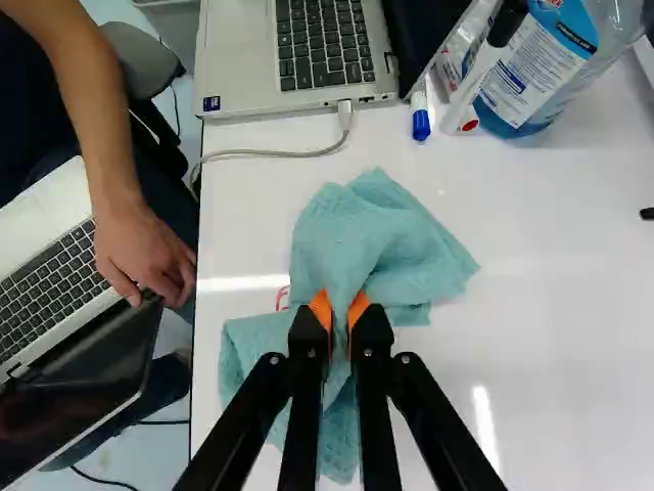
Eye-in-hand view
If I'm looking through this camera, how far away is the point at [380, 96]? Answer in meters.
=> 0.255 m.
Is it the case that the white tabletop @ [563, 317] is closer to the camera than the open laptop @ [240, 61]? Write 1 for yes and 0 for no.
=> 1
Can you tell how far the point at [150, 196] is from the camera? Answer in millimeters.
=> 416 mm.
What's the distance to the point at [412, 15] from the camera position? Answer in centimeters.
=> 23.7 cm.
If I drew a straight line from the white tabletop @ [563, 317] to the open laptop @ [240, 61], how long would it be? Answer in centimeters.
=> 41.3 cm.
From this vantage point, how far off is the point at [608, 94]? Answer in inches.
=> 10.5 in.
